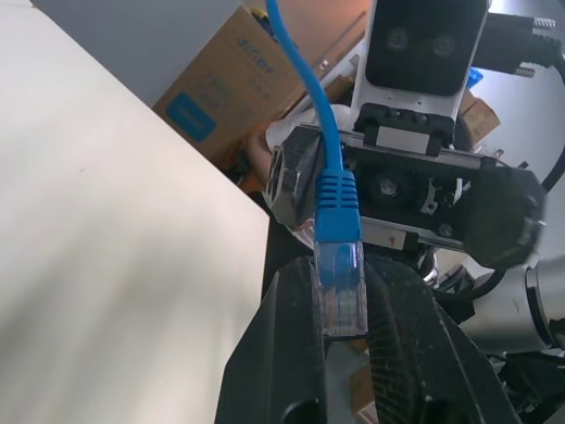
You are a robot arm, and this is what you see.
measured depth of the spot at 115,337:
26.4cm
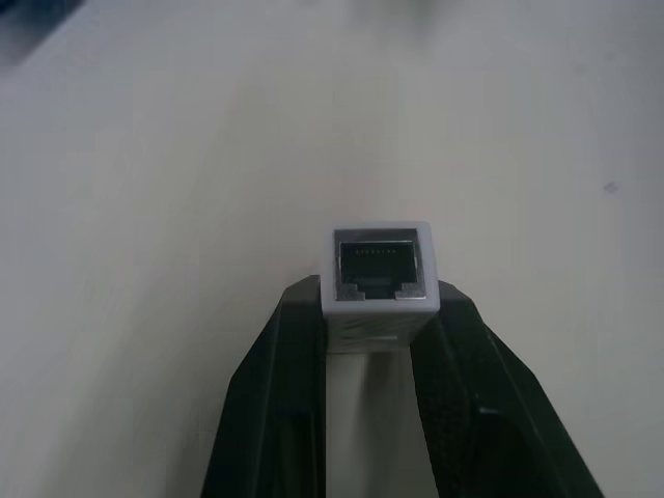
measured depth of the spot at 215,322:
9.9cm
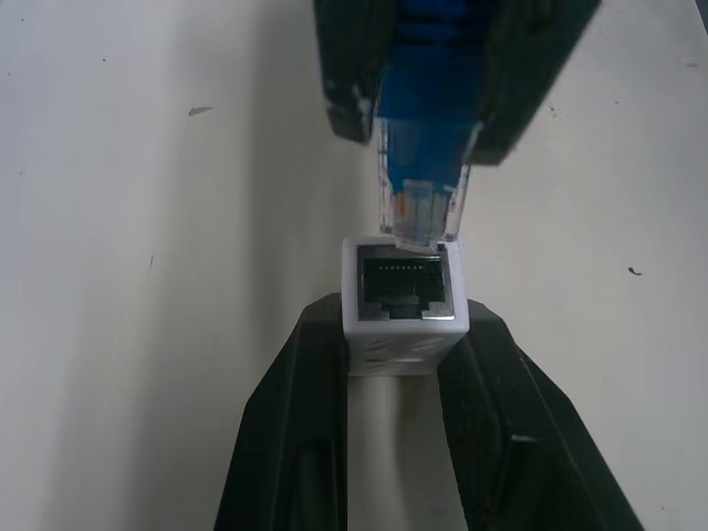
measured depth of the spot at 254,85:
12.7cm
